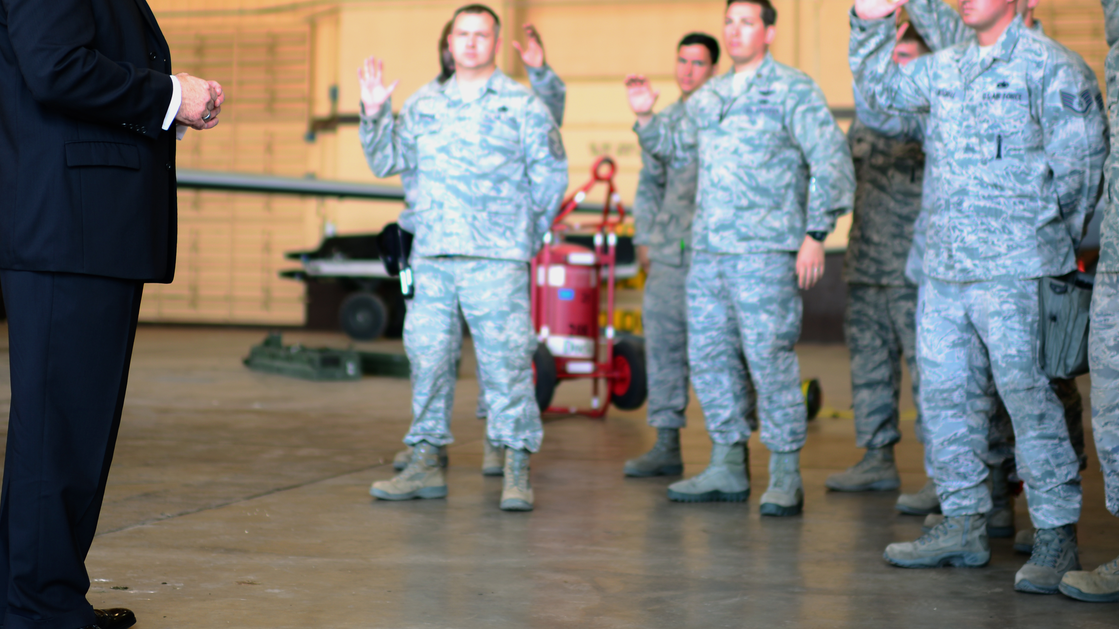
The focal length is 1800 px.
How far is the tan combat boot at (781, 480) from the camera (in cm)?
635.6
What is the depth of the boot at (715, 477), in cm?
665.2
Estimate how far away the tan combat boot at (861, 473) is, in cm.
707.9
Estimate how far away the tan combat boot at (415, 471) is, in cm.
643.9
